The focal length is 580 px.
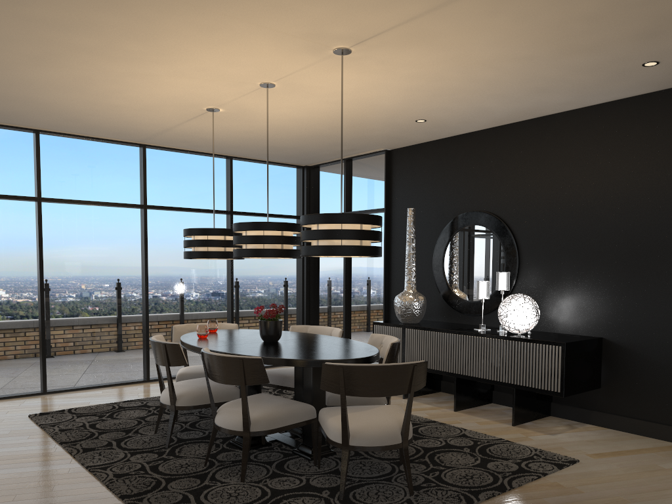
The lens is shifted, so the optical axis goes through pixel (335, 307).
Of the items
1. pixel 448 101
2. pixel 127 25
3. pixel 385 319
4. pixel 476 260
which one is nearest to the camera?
pixel 127 25

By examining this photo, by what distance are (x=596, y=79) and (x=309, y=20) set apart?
2.30 metres

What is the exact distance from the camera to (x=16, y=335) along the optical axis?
5.93 m

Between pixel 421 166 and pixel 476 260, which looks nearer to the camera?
pixel 476 260

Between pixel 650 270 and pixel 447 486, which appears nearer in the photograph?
pixel 447 486

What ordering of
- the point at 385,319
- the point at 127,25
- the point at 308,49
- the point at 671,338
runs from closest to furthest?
the point at 127,25, the point at 308,49, the point at 671,338, the point at 385,319

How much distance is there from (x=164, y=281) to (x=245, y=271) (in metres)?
1.10

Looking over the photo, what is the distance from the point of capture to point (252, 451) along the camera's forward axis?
4.19m

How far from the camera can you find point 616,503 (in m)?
3.33

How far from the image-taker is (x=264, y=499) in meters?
3.31

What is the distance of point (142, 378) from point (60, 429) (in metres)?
2.05

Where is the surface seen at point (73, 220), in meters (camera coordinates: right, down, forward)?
(-2.81, -0.93, 6.20)

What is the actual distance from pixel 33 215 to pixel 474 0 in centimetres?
488

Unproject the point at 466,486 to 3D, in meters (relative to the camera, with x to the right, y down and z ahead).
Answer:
(0.79, 1.09, 3.53)

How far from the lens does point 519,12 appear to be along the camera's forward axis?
316cm

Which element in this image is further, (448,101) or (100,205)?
(100,205)

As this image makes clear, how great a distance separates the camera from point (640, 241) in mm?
4654

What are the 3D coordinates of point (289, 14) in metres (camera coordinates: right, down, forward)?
(-0.26, -1.62, 3.19)

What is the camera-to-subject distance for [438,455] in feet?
13.5

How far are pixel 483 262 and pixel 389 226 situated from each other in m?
1.45

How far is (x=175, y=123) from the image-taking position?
5.61m

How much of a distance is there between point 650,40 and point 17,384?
622 cm

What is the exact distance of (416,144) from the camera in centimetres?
649
